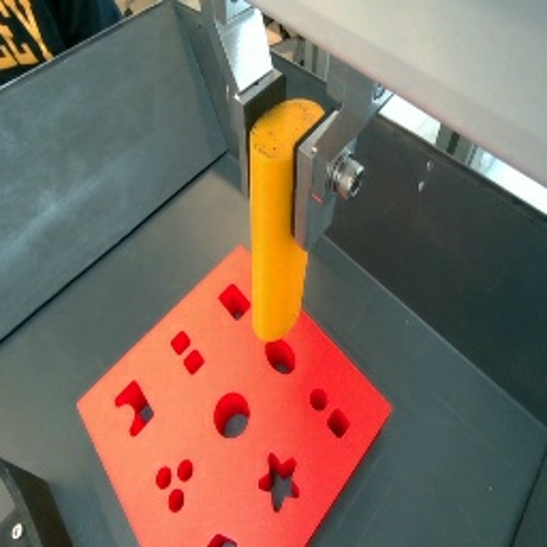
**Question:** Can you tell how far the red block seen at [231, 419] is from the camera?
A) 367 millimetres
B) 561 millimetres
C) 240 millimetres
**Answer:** A)

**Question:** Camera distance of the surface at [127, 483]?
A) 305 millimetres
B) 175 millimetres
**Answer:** A)

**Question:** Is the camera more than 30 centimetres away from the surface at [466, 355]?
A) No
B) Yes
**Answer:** B)

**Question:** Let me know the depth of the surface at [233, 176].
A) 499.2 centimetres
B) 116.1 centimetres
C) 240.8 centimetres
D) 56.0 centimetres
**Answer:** D)

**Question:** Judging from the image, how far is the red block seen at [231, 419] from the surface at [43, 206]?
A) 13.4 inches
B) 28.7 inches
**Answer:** A)

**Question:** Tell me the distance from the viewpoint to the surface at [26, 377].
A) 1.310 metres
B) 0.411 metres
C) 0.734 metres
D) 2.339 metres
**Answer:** B)

